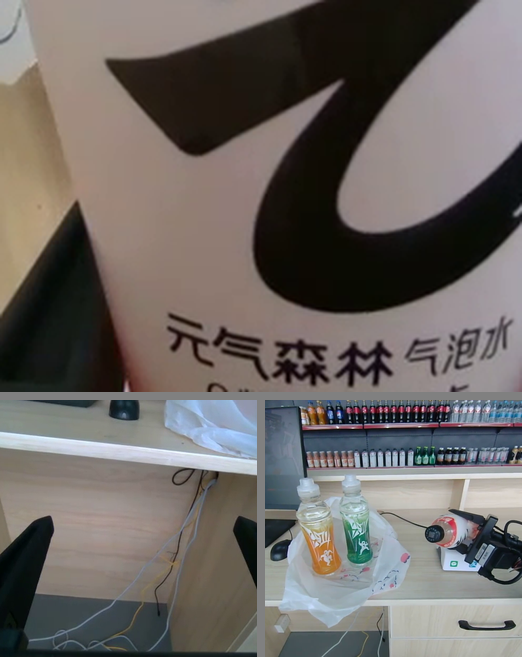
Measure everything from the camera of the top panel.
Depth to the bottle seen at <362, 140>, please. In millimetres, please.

58 mm

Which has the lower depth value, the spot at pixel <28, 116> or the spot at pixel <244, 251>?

the spot at pixel <244, 251>

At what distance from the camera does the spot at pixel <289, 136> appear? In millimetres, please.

58 mm

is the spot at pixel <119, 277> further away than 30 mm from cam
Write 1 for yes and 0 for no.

1

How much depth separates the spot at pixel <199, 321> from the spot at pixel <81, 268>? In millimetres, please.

26 mm

